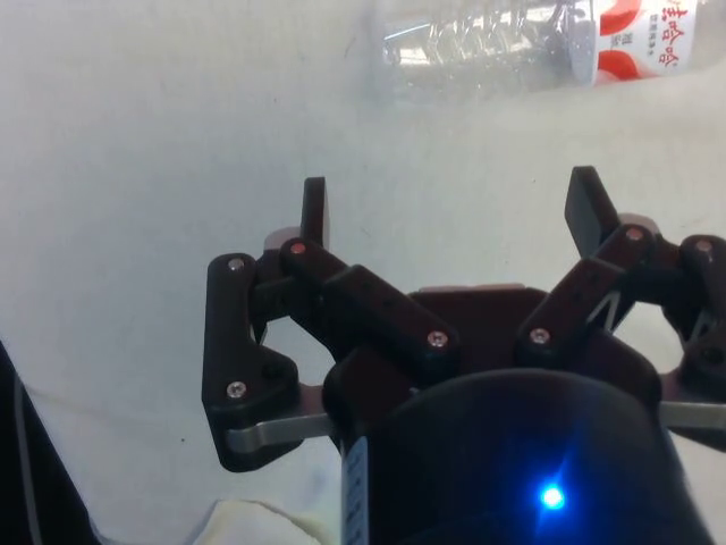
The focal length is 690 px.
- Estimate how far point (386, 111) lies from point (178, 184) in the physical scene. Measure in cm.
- 14.7 centimetres
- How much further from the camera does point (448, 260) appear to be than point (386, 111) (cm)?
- 6.8 centimetres
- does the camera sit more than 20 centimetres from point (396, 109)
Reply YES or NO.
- YES
